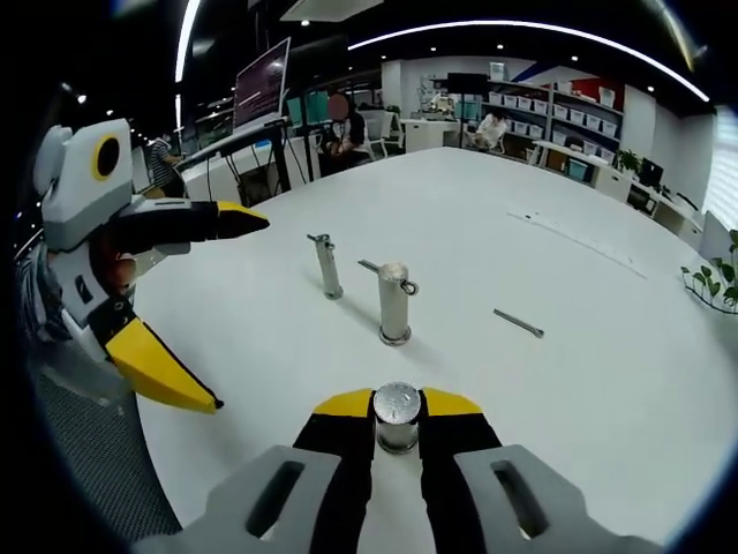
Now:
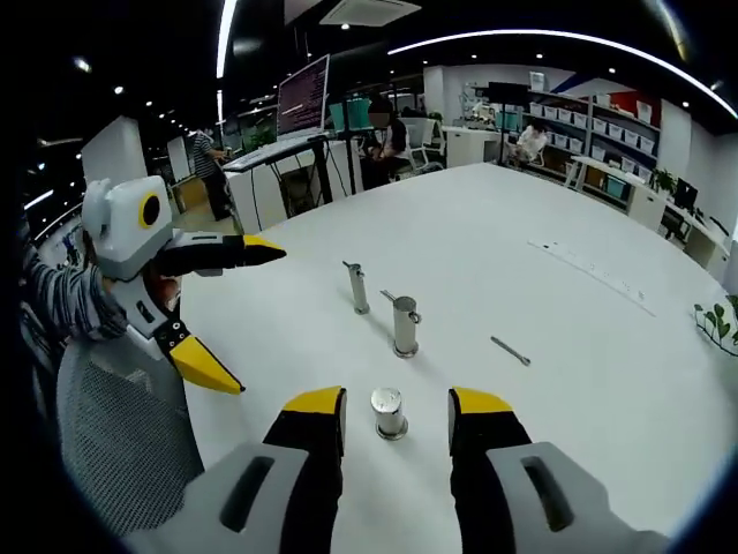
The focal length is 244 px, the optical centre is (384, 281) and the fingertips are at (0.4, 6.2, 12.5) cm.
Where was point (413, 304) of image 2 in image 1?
[403, 271]
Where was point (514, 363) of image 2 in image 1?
[525, 336]
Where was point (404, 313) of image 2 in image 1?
[394, 283]
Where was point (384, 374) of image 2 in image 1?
[372, 368]
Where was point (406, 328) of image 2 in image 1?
[396, 308]
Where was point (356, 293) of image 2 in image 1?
[326, 274]
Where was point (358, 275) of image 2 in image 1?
[327, 247]
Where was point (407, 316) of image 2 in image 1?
[399, 288]
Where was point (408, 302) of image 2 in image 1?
[397, 269]
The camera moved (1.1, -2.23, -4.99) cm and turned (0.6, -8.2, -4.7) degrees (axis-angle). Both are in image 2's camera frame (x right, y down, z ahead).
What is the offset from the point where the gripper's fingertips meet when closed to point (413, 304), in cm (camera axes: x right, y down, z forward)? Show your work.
In image 1: (403, 271)
Lens distortion: small
Without the rotation = (403, 271) rotated by (-0.6, 8.2, 4.7) degrees = (439, 276)
Parallax in y = 276 - 304 = -28 px
Pixels from centre = 276 - 281 = -5 px
Depth = (focal length · move down - pixels from centre · move ahead) / parallax = (244 · (-2.23) - (-5) · (-4.99)) / (-28) = (-544.12 - 24.95) / (-28) = -569.07 / (-28) = 20.3 cm
Right of the camera = (x - centre x) · depth / focal length = (413 - 384) · 20.3 / 244 = 2.4 cm
Down from the camera = (y - centre y) · depth / focal length = (304 - 281) · 20.3 / 244 = 1.9 cm
From the fingertips = (right, down, depth) - fingertips = (2.4, 1.9, 20.3) - (0.4, 6.2, 12.5) = (2.0, -4.3, 7.8) cm
Is that point where the fingertips would close? no
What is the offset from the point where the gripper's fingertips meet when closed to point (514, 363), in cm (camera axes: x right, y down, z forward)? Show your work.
In image 1: (525, 336)
Lens distortion: large, but it has little effect on this depth
Without the rotation = (525, 336) rotated by (-0.6, 8.2, 4.7) degrees = (571, 358)
Parallax in x = 571 - 514 = 57 px
Pixels from centre = 571 - 384 = 187 px
Depth = (focal length · move right - pixels from centre · move ahead) / parallax = (244 · 1.1 - 187 · (-4.99)) / 57 = (268.4 - (-933.13)) / 57 = 1201.53 / 57 = 21.1 cm
Right of the camera ≈ 13.0 cm
Down from the camera ≈ 8.2 cm
From the fingertips = (right, down, depth) - fingertips = (13.0, 8.2, 21.1) - (0.4, 6.2, 12.5) = (12.6, 2.0, 8.6) cm
Is that point where the fingertips would close? no
